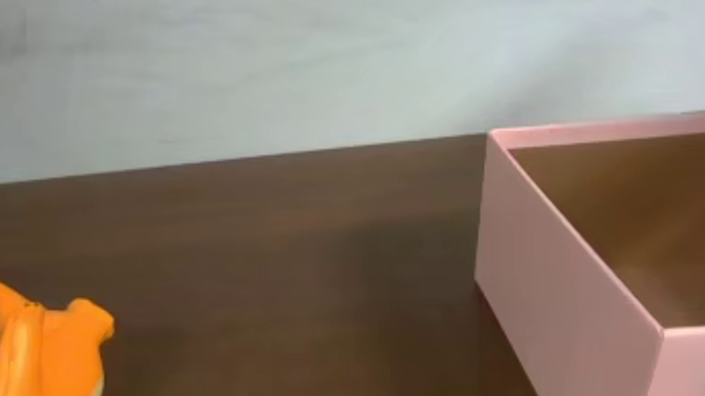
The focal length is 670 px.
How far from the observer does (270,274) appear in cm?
44.5

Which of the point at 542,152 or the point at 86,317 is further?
the point at 542,152

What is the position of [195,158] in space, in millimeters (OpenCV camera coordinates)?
(-148, -37, 613)

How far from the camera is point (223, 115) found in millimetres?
601

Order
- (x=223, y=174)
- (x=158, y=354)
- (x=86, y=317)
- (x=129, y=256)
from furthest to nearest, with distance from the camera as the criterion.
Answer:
(x=223, y=174) > (x=129, y=256) > (x=158, y=354) > (x=86, y=317)

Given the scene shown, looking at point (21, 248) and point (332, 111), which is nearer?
point (21, 248)

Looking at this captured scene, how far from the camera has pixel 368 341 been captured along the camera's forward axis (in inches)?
15.06

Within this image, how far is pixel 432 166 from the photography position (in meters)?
0.60

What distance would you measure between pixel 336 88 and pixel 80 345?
37.1cm

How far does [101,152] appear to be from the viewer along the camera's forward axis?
0.59 meters

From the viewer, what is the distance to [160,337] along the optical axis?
0.39 metres

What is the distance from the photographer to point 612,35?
2.102 feet

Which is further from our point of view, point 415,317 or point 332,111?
point 332,111

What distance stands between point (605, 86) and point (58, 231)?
0.51 m

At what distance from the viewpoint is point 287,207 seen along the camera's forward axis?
530 mm

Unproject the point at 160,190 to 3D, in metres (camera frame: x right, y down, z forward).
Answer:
(-0.167, -0.006, 0.562)

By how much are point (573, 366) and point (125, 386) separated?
22.9cm

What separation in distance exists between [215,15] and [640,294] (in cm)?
38.9

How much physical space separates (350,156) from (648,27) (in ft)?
0.98

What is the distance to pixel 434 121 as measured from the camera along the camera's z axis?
0.64 metres

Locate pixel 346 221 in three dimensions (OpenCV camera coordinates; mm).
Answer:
(-6, 18, 508)

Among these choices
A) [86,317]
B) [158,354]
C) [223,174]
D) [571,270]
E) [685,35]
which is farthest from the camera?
[685,35]

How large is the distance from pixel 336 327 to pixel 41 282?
212 mm
